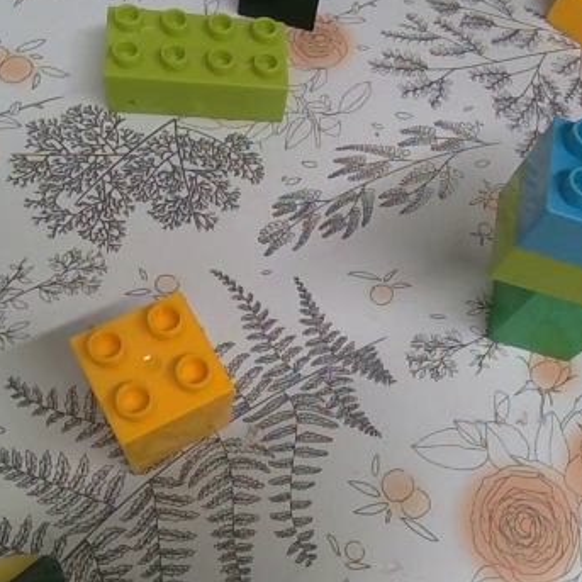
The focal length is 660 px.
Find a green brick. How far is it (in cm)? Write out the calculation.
Location: (175, 61)
Opposite edges: (106, 56), (287, 70)
Size in the image = sqrt((287 - 106)^2 + (70 - 56)^2) = 182 px
Real size: about 6.2 cm
Distance from the camera = focal length * real size / size in the image = 660 * 6.2 / 182 = 22.5 cm
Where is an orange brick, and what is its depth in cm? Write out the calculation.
Location: (160, 382)
Opposite edges: (101, 407), (213, 350)
Size in the image = sqrt((213 - 101)^2 + (407 - 350)^2) = 126 px
Real size: about 3.1 cm
Distance from the camera = focal length * real size / size in the image = 660 * 3.1 / 126 = 16.2 cm
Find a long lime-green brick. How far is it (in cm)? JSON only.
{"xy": [514, 265], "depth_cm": 18.8}
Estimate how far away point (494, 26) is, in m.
0.296
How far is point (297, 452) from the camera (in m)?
0.207
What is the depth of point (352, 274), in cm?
23.5
